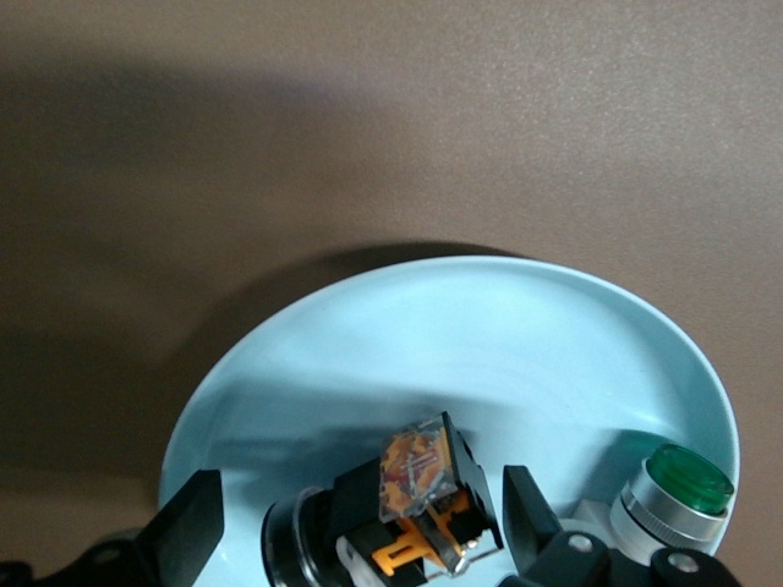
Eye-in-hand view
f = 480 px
How far do the arm's fingertips sit from the light blue plate at (564, 378)? Give it in centimeters.
The light blue plate at (564, 378) lies roughly 8 centimetres from the fingertips.
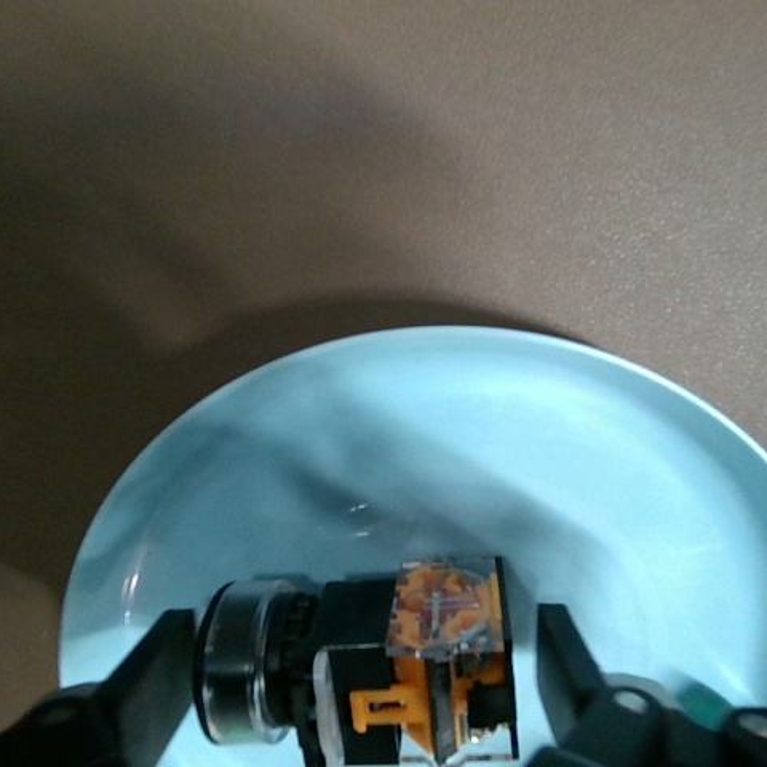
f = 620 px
How far do the arm's fingertips sit from the light blue plate at (365, 454)? Give it in centimeters.
The light blue plate at (365, 454) lies roughly 5 centimetres from the fingertips.
